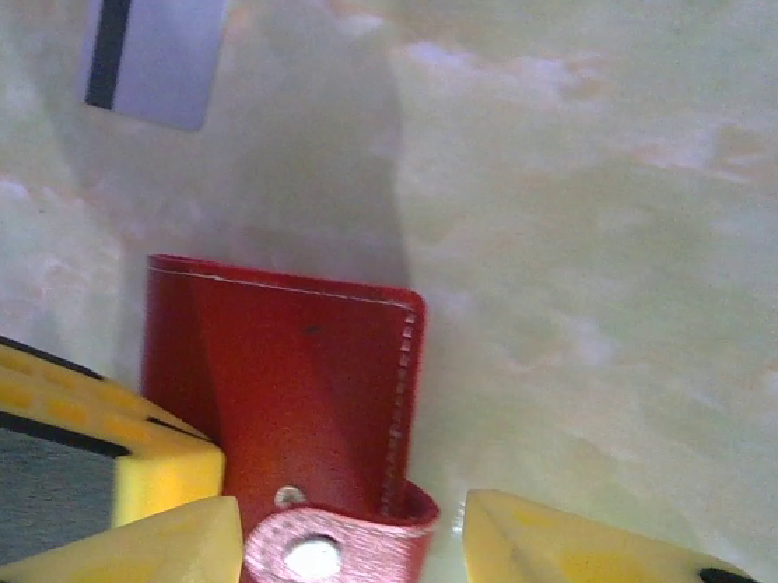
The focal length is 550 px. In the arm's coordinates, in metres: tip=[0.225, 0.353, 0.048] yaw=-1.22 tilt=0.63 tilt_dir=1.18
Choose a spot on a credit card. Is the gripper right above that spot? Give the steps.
Credit card: pixel (157, 39)
Where the gripper would land: (402, 479)
Gap right in the image: about -0.075 m
Gap up in the image: about 0.113 m
Image right, in the arm's axes = (cos(yaw), sin(yaw)) = (cos(-1.22), sin(-1.22)) = (0.344, -0.939)
Image up, in the arm's axes = (-sin(yaw), cos(yaw)) = (0.939, 0.344)
Move = gap right * image right + gap up * image up = -0.075 * (0.344, -0.939) + 0.113 * (0.939, 0.344) = (0.080, 0.109) m
Target = tip + move = (0.225, 0.353) + (0.080, 0.109) = (0.305, 0.462) m
Distance to move = sqrt(0.080^2 + 0.109^2) = 0.135 m
Lined up (within 0.02 m)? 0.135 >= 0.02, so no
